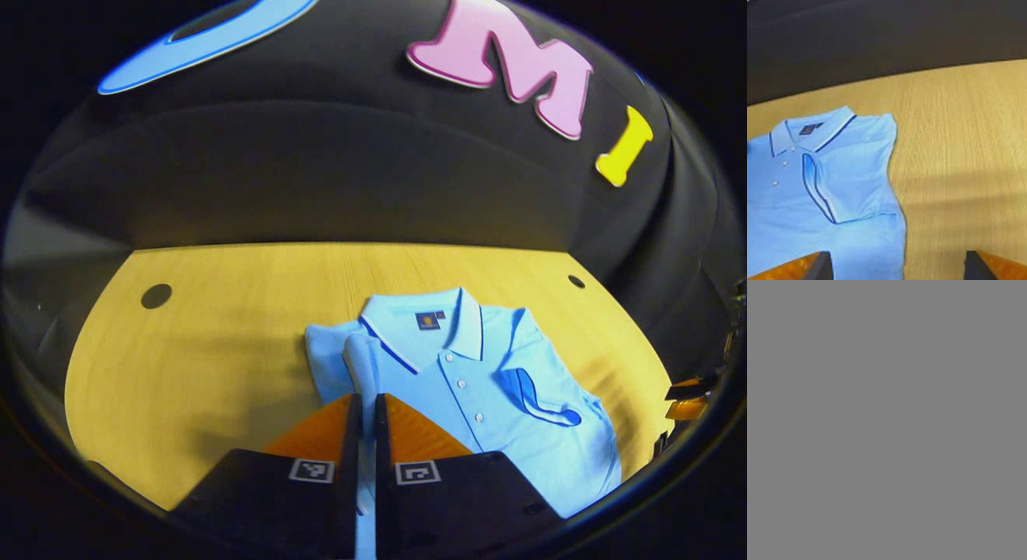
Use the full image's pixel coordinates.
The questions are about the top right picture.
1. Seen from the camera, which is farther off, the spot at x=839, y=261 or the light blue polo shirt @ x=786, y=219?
light blue polo shirt @ x=786, y=219
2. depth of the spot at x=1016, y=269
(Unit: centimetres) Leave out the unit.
10.9
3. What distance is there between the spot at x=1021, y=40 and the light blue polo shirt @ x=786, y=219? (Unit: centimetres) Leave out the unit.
58.2
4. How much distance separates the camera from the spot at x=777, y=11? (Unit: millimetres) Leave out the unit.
479
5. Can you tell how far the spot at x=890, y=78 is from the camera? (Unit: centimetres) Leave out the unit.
62.7
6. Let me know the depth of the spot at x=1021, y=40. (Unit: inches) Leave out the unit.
20.5
